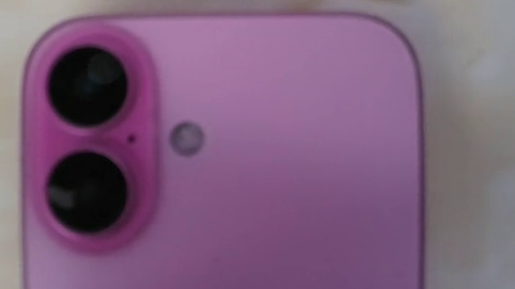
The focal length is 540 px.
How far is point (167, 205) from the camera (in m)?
0.088
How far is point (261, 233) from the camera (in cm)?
8.8
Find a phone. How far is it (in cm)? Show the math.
Pixel: (223, 174)
Edge pixels: (22, 195), (422, 195)
Apparent size = 422 - 22 = 400 px
Real size ~ 6.8 cm
Depth = focal length * real size / apparent size = 540 * 6.8 / 400 = 9.2 cm
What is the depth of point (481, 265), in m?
0.105
